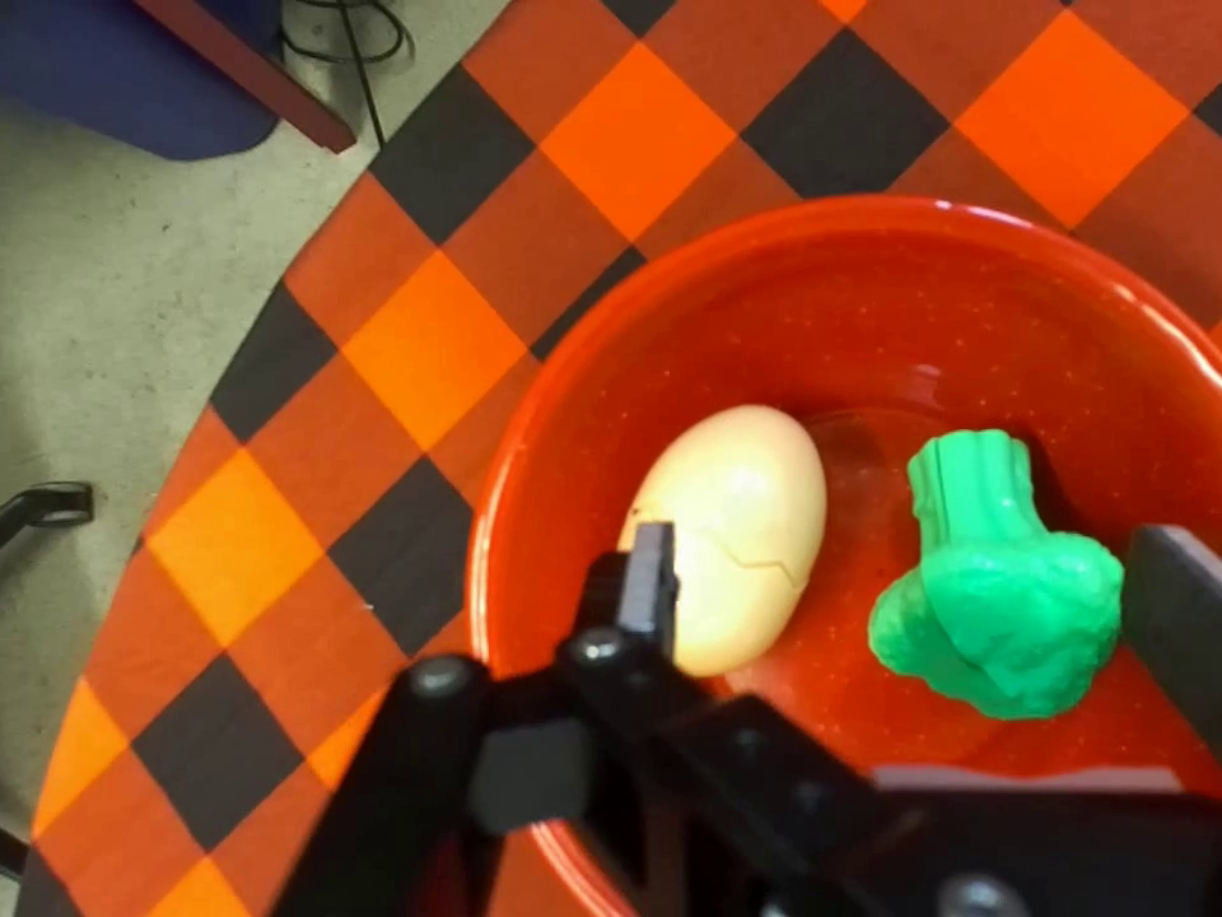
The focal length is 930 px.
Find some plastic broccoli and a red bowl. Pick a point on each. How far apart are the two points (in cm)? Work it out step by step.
Plastic broccoli: at (997, 619), depth ~ 17.4 cm
Red bowl: at (901, 316), depth ~ 20.6 cm
Difference in the image plane ~ 6.3 cm
Depth difference = 20.6 - 17.4 = 3.2 cm
Distance = sqrt(difference in the image plane**2 + depth difference**2) = sqrt(6.3**2 + 3.2**2) = 7.1 cm
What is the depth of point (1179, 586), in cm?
14.6
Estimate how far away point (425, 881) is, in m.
0.083
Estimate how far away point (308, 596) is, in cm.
26.2
